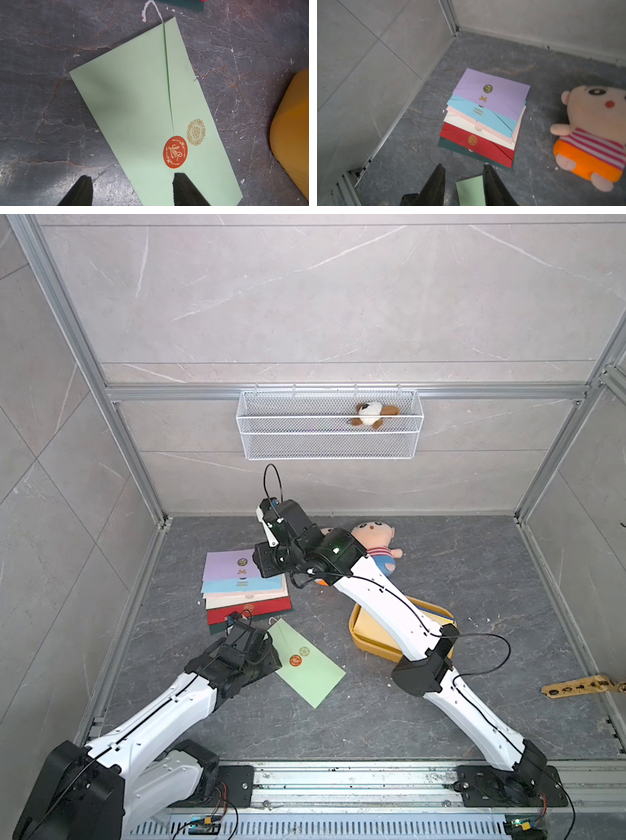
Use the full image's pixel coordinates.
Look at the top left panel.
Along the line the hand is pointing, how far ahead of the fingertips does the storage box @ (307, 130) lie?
approximately 3.1in
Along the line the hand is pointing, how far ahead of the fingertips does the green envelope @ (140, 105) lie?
approximately 2.6in
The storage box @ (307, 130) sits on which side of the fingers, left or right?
right
